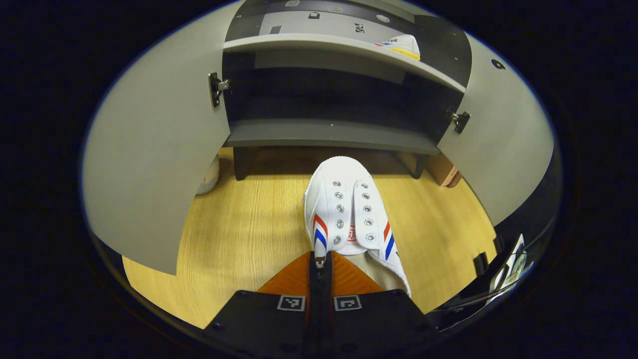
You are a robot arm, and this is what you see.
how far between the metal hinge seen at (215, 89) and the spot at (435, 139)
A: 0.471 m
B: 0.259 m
A
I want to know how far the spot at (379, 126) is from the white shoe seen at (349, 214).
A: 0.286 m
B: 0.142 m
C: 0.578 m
A
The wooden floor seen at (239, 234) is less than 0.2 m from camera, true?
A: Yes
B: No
B
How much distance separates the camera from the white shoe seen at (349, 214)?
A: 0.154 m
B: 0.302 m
A
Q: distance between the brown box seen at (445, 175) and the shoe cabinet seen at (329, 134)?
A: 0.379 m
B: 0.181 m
A
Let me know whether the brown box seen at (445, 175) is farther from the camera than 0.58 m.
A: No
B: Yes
A
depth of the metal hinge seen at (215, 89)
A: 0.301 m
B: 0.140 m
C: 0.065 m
B
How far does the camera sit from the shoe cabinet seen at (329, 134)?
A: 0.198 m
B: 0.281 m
B
